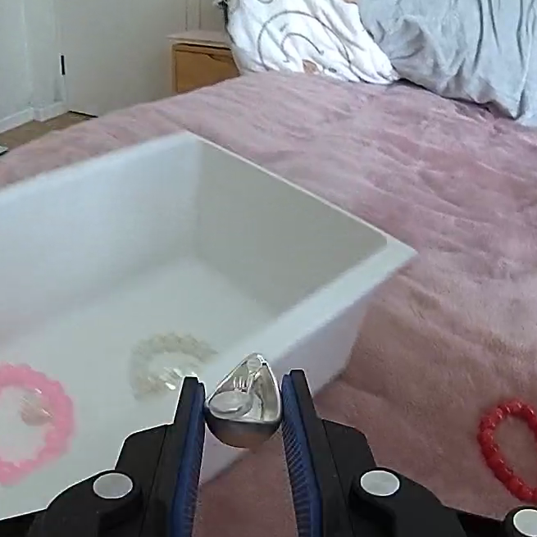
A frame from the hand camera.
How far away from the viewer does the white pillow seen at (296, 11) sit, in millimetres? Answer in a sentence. The estimated depth of the white pillow seen at (296, 11) from the camera is 935 millimetres.
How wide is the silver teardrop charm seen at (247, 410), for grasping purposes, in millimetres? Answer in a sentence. From the image, the width of the silver teardrop charm seen at (247, 410) is estimated at 21 millimetres.
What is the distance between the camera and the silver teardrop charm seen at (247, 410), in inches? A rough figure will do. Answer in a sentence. The silver teardrop charm seen at (247, 410) sits 5 inches from the camera.
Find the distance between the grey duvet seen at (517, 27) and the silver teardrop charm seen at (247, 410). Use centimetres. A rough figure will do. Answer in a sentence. In the real scene, the grey duvet seen at (517, 27) and the silver teardrop charm seen at (247, 410) are separated by 104 centimetres, point to point.
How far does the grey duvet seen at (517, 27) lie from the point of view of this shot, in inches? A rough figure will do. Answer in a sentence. The distance between the lens and the grey duvet seen at (517, 27) is 32 inches.
